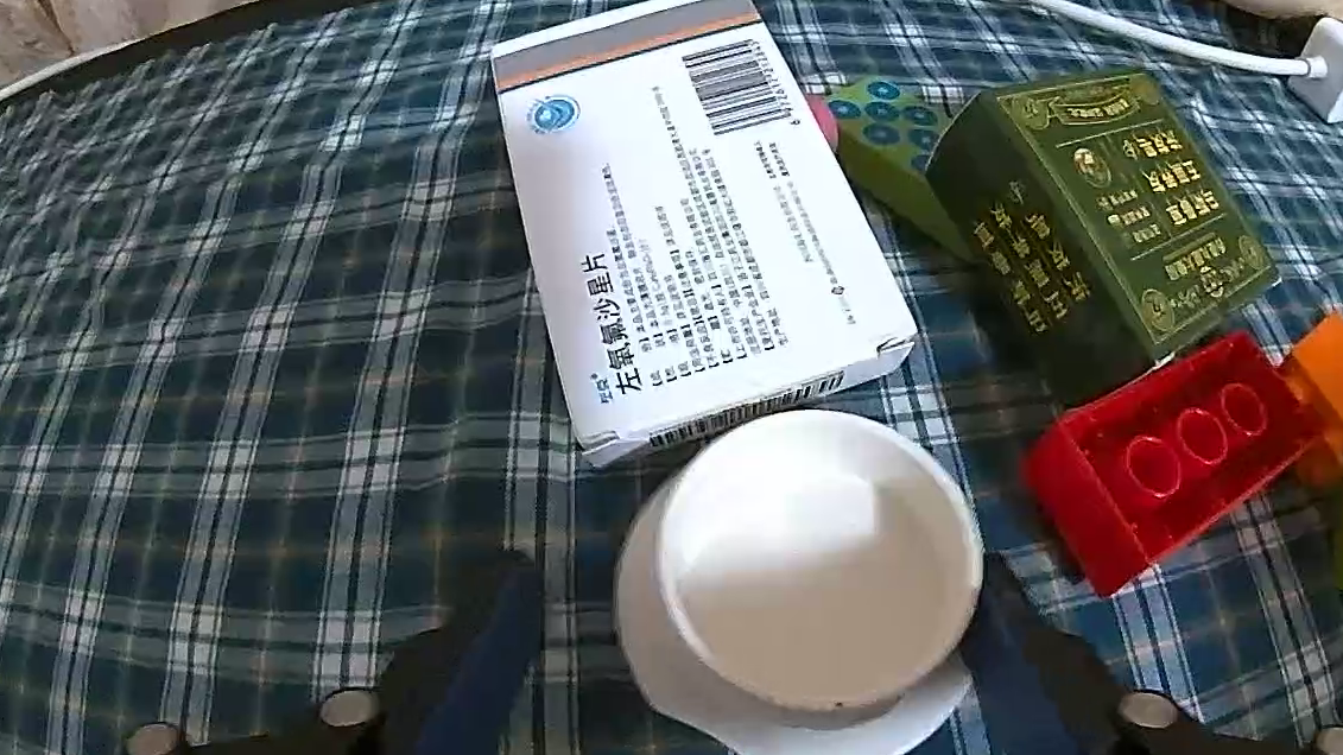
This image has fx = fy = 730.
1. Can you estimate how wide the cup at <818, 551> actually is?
4.9 cm
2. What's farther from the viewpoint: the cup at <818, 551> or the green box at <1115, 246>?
the green box
